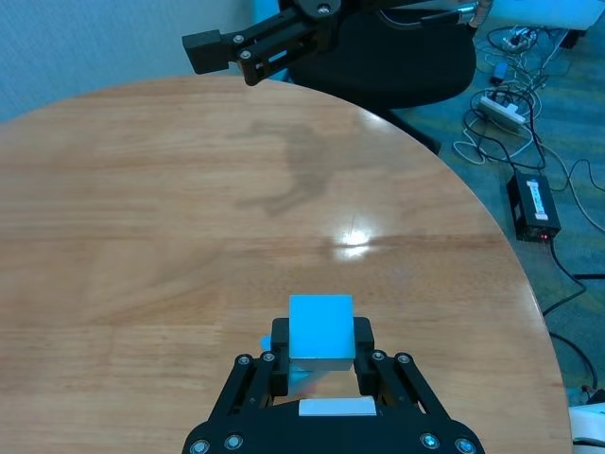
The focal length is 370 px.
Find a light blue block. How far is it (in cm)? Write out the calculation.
Location: (322, 336)
Edge pixels: (321, 295), (322, 370)
Apparent size = sqrt((322 - 321)^2 + (370 - 295)^2) = 75 px
Actual size: about 3.4 cm
Depth = focal length * actual size / apparent size = 370 * 3.4 / 75 = 16.8 cm
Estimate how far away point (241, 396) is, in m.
0.132
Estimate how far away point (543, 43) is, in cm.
188.2
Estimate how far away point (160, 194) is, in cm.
34.3
